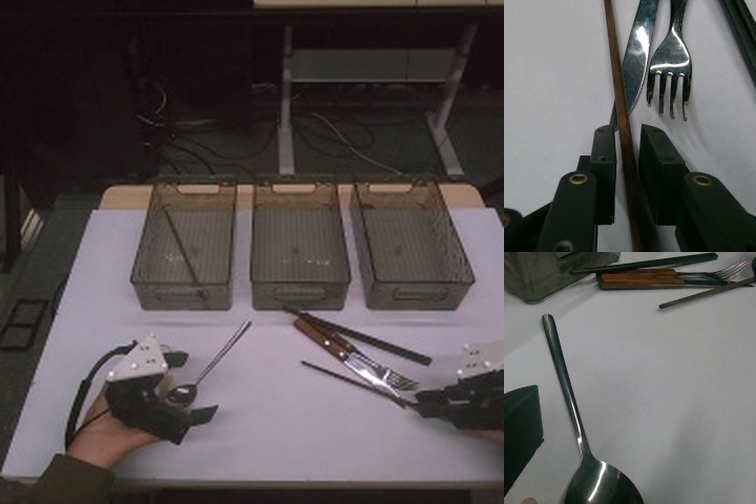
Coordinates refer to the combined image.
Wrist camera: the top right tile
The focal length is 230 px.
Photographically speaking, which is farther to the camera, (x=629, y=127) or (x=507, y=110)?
(x=507, y=110)

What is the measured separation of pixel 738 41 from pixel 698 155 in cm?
7.3

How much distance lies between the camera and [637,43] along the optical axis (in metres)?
0.145

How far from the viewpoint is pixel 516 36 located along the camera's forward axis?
0.158 meters

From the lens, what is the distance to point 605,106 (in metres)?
0.127

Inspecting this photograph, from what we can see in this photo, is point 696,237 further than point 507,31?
No

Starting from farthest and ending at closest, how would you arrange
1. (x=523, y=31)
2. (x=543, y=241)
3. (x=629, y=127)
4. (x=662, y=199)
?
(x=523, y=31) > (x=629, y=127) > (x=662, y=199) > (x=543, y=241)

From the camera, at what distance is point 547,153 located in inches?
4.59

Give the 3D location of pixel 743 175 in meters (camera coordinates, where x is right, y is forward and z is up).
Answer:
(0.050, 0.107, -0.022)

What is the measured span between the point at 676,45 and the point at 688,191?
0.102 m

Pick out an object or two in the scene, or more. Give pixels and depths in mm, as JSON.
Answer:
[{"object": "brown chopstick", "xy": [617, 79], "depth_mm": 132}]

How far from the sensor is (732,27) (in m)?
0.141

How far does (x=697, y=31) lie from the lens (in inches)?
5.77

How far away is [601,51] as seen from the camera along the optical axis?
14.5cm

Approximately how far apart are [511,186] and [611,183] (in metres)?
0.068

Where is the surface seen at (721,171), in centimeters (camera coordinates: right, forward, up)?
(4.1, 10.8, -2.1)

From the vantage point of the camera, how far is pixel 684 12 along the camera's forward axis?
0.496 feet

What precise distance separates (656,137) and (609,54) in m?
0.080
